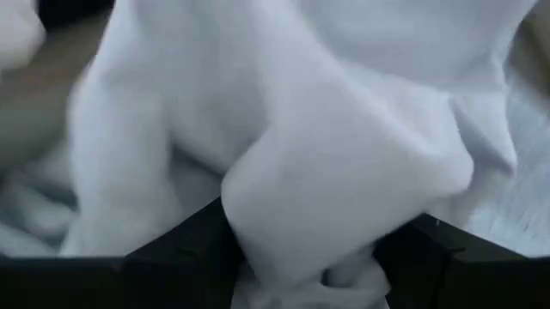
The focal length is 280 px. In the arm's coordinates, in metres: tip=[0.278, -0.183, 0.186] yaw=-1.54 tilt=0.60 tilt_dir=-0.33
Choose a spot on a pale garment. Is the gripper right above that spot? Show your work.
Pale garment: at (292, 240)
Going straight down, the gripper lands at: (301, 201)
Gap right in the image ≈ -0.012 m
Gap up in the image ≈ -0.012 m
Image right, in the arm's axes = (cos(yaw), sin(yaw)) = (cos(-1.54), sin(-1.54)) = (0.031, -1.000)
Image up, in the arm's axes = (-sin(yaw), cos(yaw)) = (1.000, 0.031)
Move = gap right × image right + gap up × image up = -0.012 × (0.031, -1.000) + (-0.012) × (1.000, 0.031) = (-0.012, 0.012) m
New position = tip + move = (0.278, -0.183) + (-0.012, 0.012) = (0.266, -0.171) m
Length of the move = √((-0.012)² + 0.012²) = 0.017 m
Lined up (within 0.02 m)? 0.017 < 0.02, so yes
